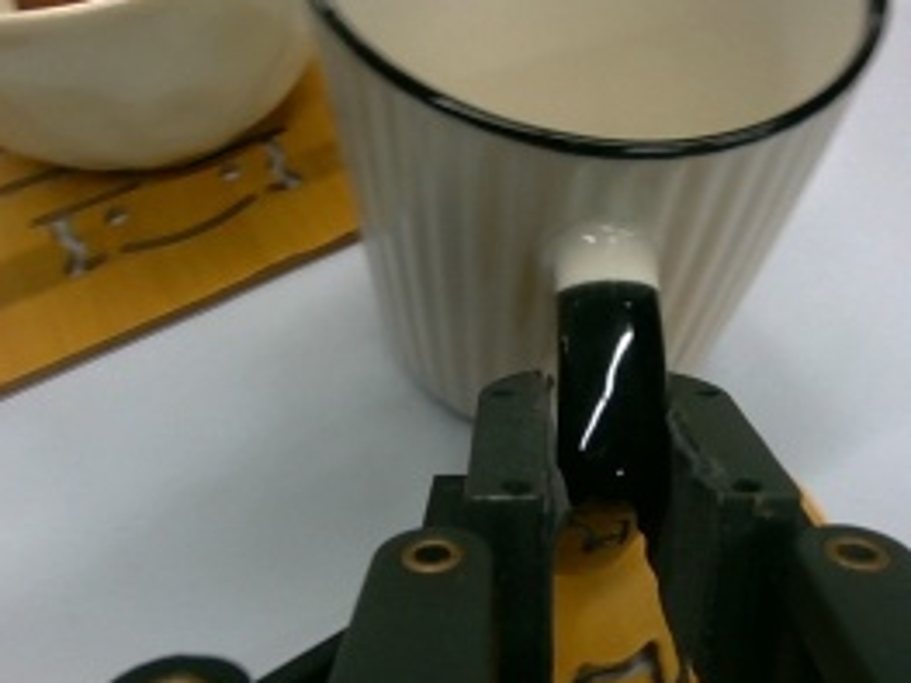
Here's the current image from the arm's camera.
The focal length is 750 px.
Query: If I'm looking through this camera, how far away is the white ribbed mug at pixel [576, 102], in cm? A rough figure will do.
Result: 16 cm
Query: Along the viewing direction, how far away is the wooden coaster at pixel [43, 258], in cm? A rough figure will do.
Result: 19 cm
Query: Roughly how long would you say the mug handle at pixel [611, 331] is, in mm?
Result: 34 mm
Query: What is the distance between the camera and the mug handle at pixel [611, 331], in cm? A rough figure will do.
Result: 9 cm
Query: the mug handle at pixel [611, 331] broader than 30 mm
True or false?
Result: false
